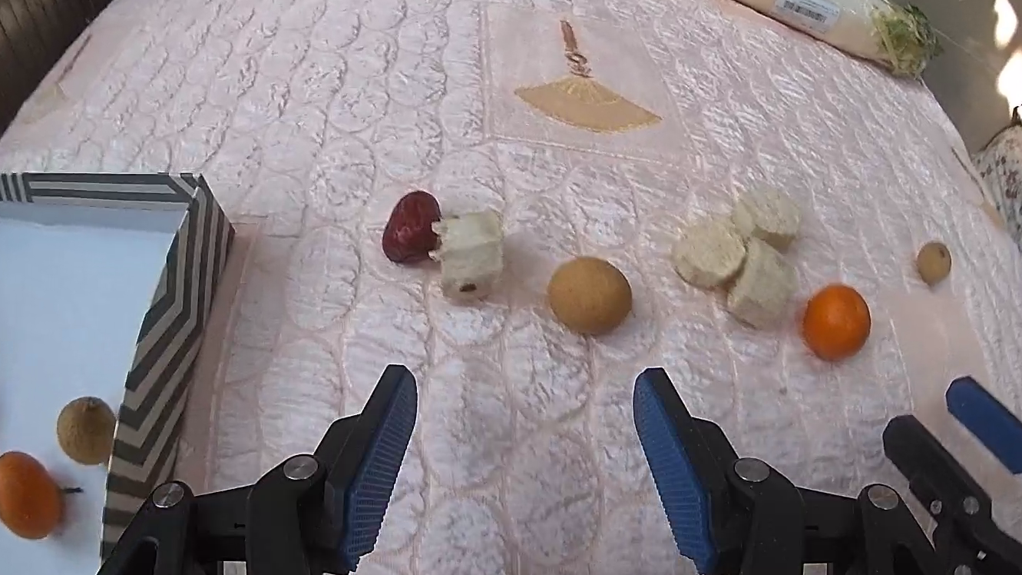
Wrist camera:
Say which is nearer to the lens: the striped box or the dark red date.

striped box

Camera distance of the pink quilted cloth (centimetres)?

22.4

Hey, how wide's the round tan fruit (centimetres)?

2.8

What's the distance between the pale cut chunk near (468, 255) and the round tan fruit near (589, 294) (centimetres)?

4.1

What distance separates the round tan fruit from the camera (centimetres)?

15.1

